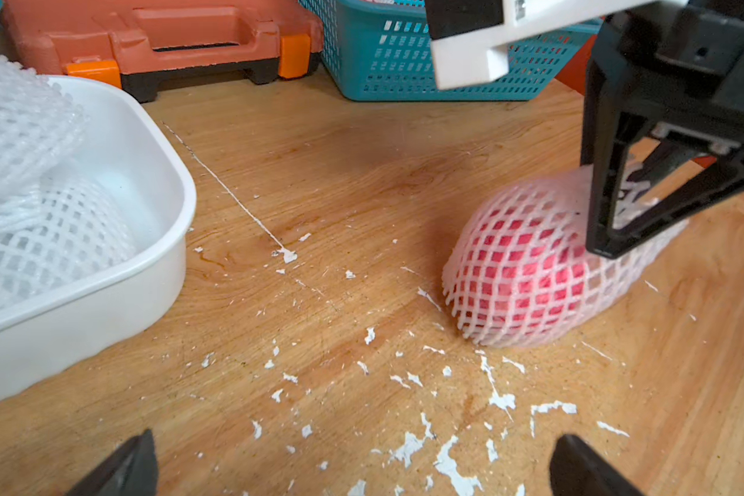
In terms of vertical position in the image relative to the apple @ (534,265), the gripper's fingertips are further down.
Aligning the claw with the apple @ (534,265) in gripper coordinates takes 0.09 m to the right and 0.02 m down.
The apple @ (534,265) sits 0.15 m from the gripper's fingertips.
